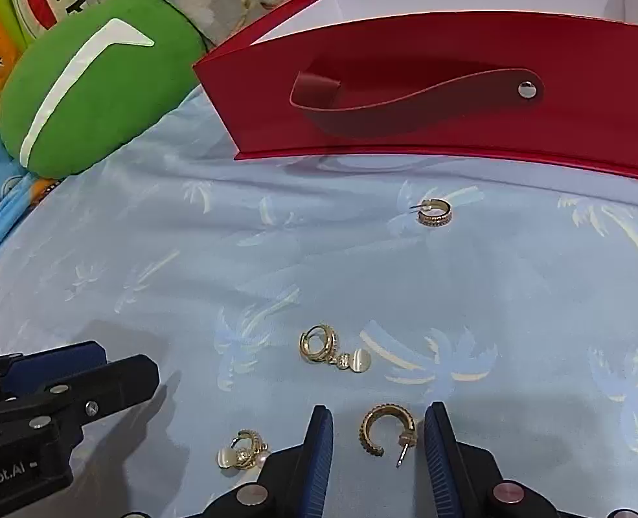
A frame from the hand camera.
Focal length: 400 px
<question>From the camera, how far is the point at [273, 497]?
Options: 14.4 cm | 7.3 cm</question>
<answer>7.3 cm</answer>
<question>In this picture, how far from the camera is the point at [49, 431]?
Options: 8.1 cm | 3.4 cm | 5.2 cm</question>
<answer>8.1 cm</answer>
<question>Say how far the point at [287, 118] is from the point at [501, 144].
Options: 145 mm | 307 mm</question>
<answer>145 mm</answer>
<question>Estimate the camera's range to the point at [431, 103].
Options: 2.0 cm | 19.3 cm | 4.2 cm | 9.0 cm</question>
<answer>19.3 cm</answer>
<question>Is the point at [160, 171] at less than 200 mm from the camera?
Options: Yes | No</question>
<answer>No</answer>
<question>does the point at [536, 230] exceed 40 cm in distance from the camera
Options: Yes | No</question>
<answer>No</answer>
